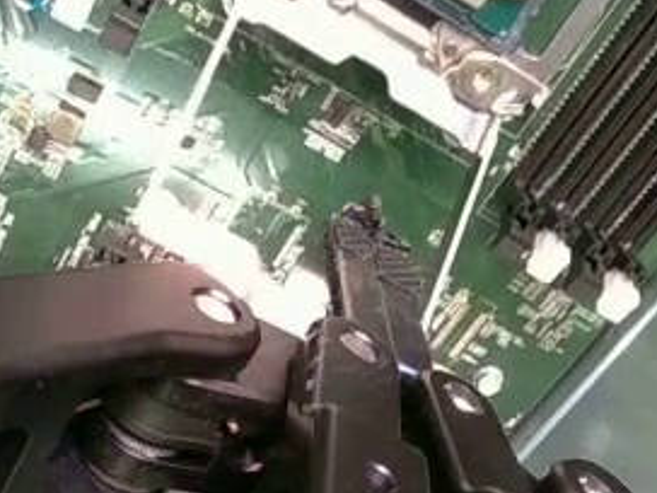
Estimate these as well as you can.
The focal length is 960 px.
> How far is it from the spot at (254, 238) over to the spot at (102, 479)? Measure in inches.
5.0
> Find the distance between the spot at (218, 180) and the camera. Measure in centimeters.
22.3
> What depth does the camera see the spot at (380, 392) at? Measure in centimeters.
11.4
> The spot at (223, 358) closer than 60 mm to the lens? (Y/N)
N
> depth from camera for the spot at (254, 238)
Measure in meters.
0.230
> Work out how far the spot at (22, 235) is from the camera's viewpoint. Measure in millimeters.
227
